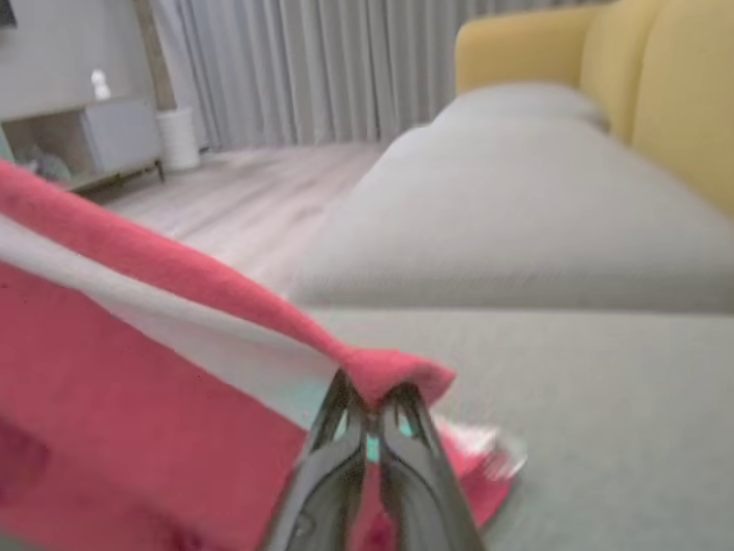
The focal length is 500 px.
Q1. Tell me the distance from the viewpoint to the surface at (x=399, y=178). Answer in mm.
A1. 870 millimeters

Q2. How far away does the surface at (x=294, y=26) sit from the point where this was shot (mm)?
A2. 3587 millimeters

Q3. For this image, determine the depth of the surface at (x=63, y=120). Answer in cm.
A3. 252.3 centimeters

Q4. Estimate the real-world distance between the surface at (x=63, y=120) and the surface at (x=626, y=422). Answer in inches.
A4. 115.3 inches

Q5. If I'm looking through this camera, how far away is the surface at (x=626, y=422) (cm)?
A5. 23.6 centimeters

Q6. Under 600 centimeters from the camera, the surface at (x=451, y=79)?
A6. yes

